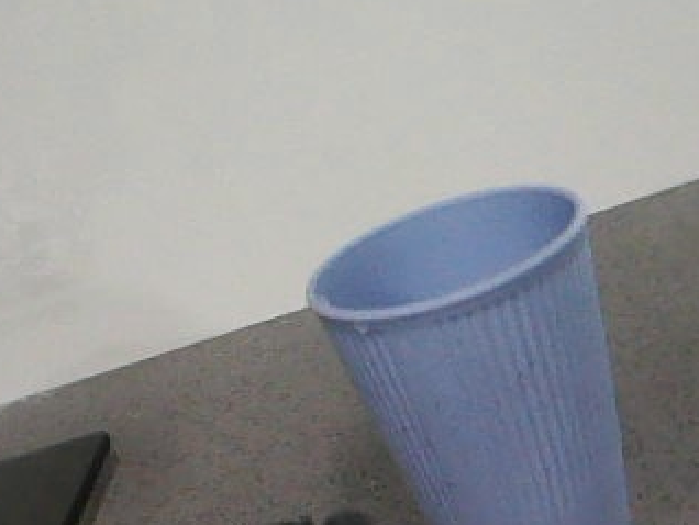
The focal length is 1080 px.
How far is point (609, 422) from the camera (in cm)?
30.5
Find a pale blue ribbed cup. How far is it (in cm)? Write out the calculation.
Pixel: (484, 396)
Endpoints: (395, 459), (607, 343)
Apparent span = sqrt((607 - 395)**2 + (459 - 343)**2) = 242 px
Physical span ~ 6.7 cm
Distance from the camera = focal length * physical span / apparent span = 1080 * 6.7 / 242 = 29.9 cm
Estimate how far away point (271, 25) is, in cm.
55.7
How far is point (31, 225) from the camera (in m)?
0.595
